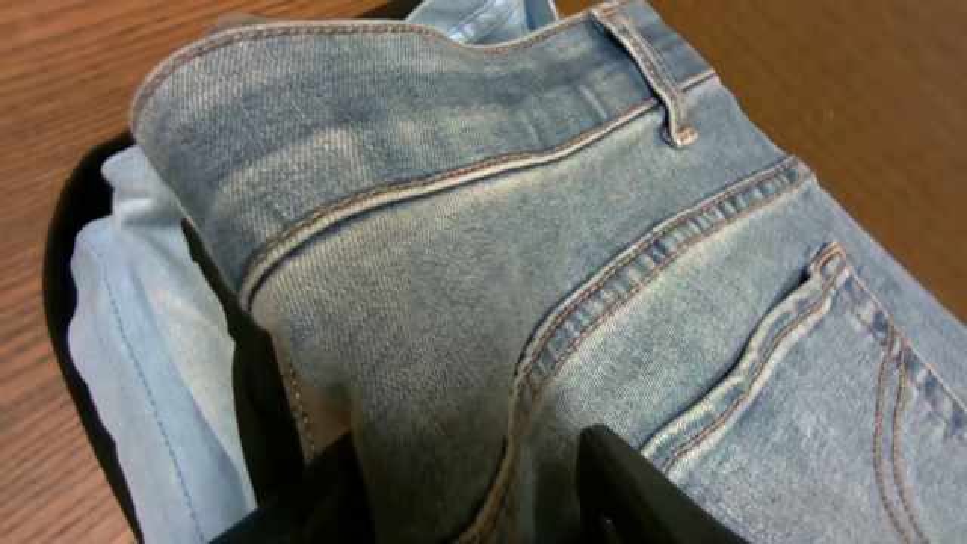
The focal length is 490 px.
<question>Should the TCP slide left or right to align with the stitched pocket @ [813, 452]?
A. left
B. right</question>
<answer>B</answer>
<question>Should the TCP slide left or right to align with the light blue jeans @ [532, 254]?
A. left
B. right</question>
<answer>B</answer>
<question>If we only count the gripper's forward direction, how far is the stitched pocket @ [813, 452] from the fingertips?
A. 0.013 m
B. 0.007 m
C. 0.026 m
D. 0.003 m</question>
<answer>C</answer>
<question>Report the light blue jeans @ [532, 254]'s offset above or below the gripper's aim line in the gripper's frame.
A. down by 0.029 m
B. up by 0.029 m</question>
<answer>B</answer>
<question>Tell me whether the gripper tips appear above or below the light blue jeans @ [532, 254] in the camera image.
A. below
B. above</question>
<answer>A</answer>
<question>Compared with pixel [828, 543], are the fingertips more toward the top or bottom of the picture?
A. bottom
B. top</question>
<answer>B</answer>
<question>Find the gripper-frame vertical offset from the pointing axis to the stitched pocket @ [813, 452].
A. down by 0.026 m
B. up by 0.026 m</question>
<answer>A</answer>
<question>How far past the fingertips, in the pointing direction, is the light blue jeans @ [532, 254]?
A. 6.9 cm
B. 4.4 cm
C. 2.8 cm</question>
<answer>C</answer>
